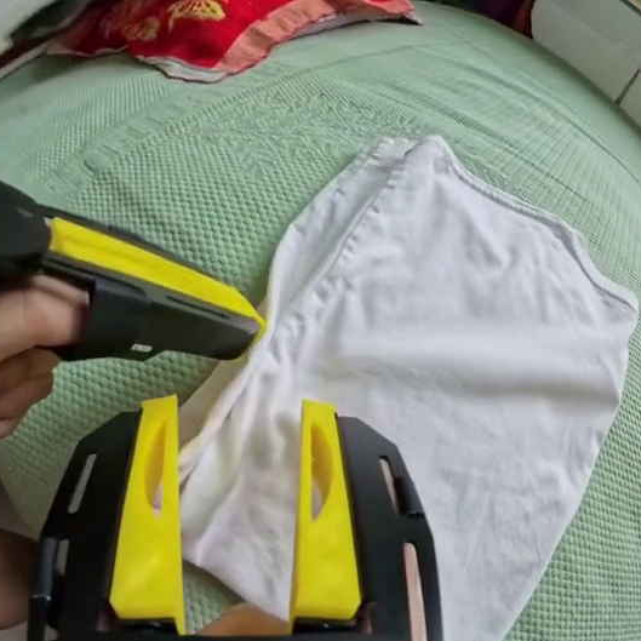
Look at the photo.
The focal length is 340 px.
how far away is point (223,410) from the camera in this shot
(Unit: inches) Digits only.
7.2
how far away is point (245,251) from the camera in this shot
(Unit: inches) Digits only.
9.8
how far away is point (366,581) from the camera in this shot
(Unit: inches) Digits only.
2.2
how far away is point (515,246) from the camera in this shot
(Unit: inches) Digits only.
11.4
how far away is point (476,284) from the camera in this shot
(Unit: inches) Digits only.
10.3
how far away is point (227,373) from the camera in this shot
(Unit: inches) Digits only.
7.9
